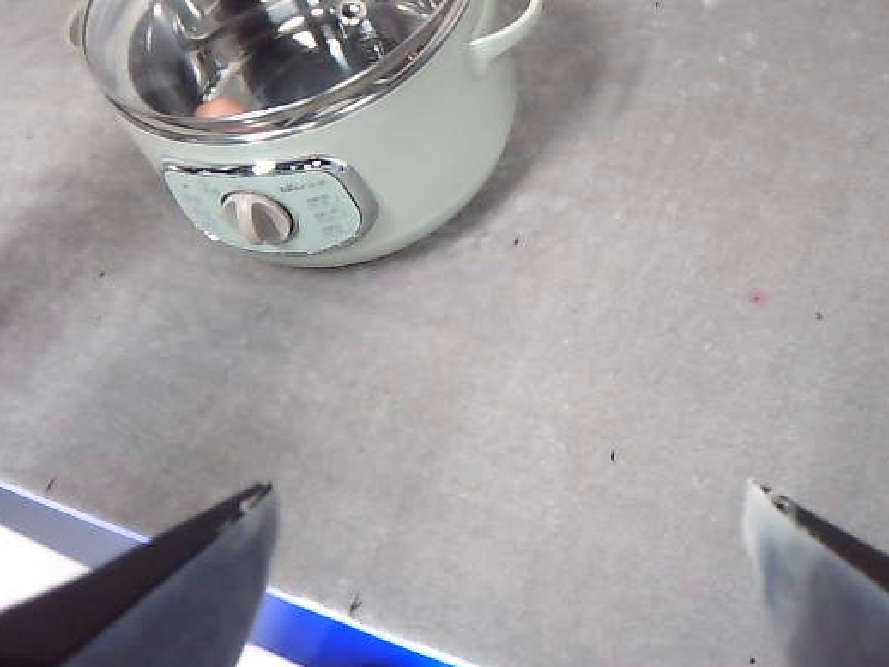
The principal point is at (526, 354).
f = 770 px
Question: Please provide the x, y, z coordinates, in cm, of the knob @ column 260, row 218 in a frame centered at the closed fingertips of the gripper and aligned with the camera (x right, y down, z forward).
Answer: -15.0, -10.2, 30.2

